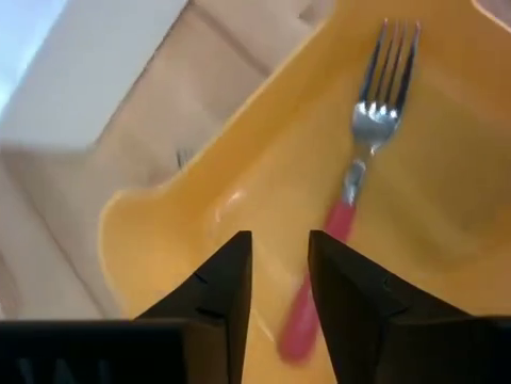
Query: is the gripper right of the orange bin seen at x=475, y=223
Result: Nope
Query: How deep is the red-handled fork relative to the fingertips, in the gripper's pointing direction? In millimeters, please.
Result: 92
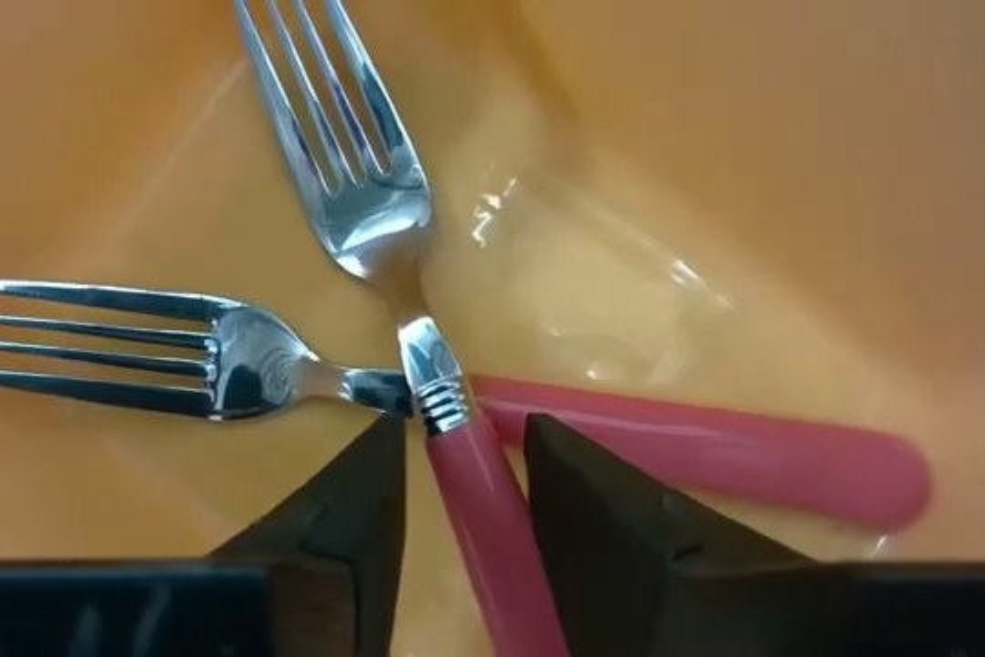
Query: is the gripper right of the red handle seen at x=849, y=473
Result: Nope
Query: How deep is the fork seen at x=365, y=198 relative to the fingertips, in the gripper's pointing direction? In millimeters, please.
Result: 26
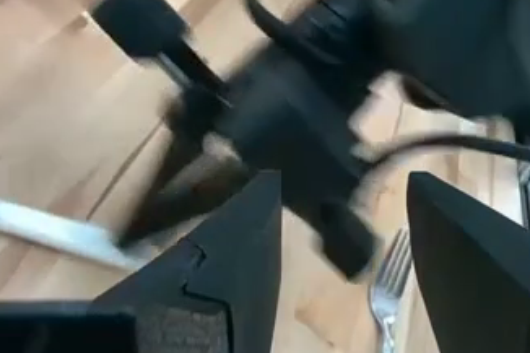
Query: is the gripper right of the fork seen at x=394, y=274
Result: Nope
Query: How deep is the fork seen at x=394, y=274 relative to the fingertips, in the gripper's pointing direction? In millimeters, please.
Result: 223
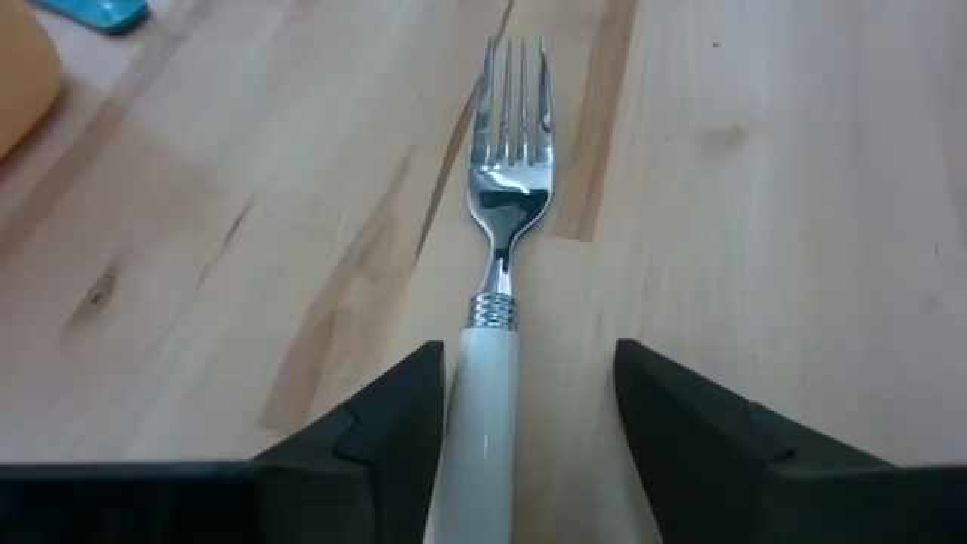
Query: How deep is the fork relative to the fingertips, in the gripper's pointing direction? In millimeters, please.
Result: 27
